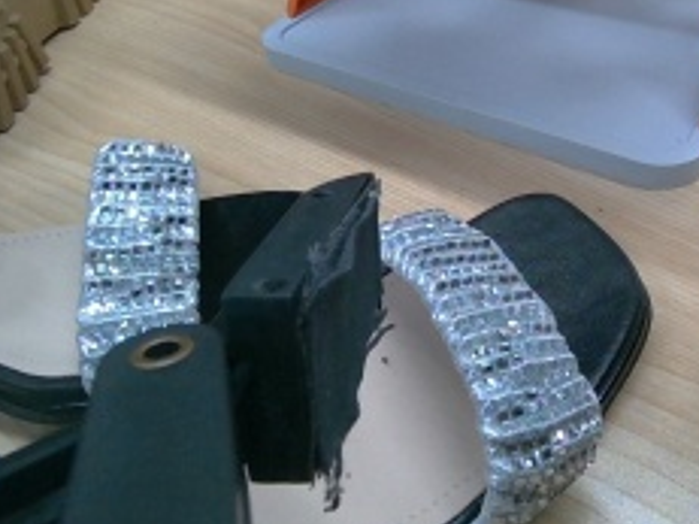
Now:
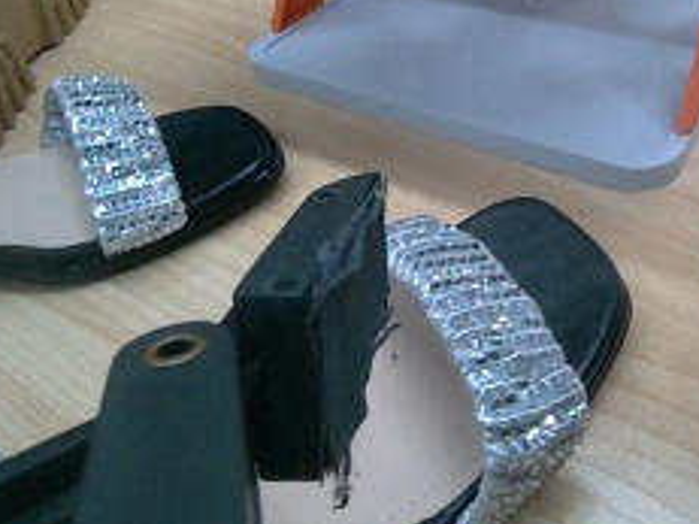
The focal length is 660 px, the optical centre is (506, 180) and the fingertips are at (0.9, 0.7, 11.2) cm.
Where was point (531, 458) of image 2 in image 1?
[538, 476]
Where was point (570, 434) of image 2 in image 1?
[582, 450]
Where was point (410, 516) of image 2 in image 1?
out of view
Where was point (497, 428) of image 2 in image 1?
[503, 443]
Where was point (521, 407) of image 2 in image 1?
[530, 420]
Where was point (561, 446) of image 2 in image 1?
[572, 463]
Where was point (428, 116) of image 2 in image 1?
[444, 106]
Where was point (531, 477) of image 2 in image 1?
[538, 495]
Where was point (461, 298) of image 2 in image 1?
[468, 299]
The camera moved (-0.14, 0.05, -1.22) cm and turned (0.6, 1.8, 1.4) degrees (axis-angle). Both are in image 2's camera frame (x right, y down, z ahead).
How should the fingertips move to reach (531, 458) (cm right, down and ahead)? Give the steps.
Same point in image 1: (538, 476)
Lens distortion: small
Without the rotation = (538, 476) rotated by (-0.6, -1.8, -1.4) degrees = (525, 483)
Shift in y = 483 - 458 = 25 px
Pixels from centre = 483 - 180 = 303 px
Depth = (focal length * move down - pixels from centre * move ahead) / shift = (660 * 0.05 - 303 * (-1.22)) / 25 = (33 - (-369.66)) / 25 = 402.66 / 25 = 16.1 cm
Right of the camera = (x - centre x) * depth / focal length = (531 - 506) * 16.1 / 660 = 0.6 cm
Down from the camera = (y - centre y) * depth / focal length = (458 - 180) * 16.1 / 660 = 6.8 cm
From the fingertips = (right, down, depth) - fingertips = (0.6, 6.8, 16.1) - (0.9, 0.7, 11.2) = (-0.3, 6.1, 4.9) cm
Between the fingers? no
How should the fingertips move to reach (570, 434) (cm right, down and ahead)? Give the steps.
Same point in image 1: (582, 450)
Lens distortion: small
Without the rotation = (582, 450) rotated by (-0.6, -1.8, -1.4) degrees = (568, 456)
Shift in y = 456 - 434 = 22 px
Pixels from centre = 456 - 180 = 276 px
Depth = (focal length * move down - pixels from centre * move ahead) / shift = (660 * 0.05 - 276 * (-1.22)) / 22 = (33 - (-336.72)) / 22 = 369.72 / 22 = 16.8 cm
Right of the camera = (x - centre x) * depth / focal length = (570 - 506) * 16.8 / 660 = 1.6 cm
Down from the camera = (y - centre y) * depth / focal length = (434 - 180) * 16.8 / 660 = 6.5 cm
From the fingertips = (right, down, depth) - fingertips = (1.6, 6.5, 16.8) - (0.9, 0.7, 11.2) = (0.7, 5.8, 5.6) cm
Between the fingers? no
